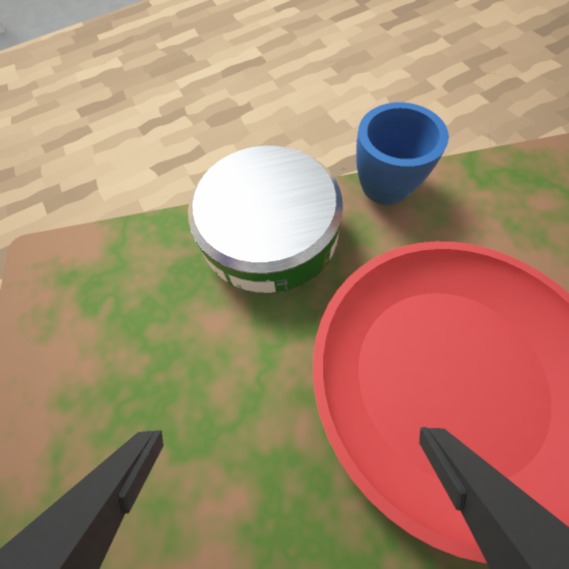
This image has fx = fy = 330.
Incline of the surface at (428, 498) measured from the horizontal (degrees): 33
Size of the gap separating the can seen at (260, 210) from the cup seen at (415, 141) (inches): 0.7
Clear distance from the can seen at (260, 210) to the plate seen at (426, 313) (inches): 0.7
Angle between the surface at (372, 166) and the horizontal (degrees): 86
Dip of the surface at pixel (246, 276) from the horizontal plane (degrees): 89
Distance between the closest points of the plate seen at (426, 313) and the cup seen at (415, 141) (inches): 1.4
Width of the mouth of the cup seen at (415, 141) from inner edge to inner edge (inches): 1.5
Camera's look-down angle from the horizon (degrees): 65
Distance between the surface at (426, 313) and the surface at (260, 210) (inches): 4.2
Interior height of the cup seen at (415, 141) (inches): 1.5
